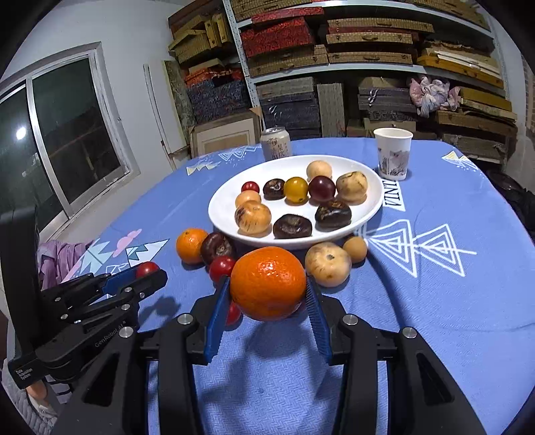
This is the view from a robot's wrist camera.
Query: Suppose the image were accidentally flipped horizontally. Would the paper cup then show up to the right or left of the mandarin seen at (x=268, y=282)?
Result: Left
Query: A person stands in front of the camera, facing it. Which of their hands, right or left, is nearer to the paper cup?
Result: Left
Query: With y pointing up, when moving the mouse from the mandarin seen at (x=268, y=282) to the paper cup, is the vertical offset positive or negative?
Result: Positive
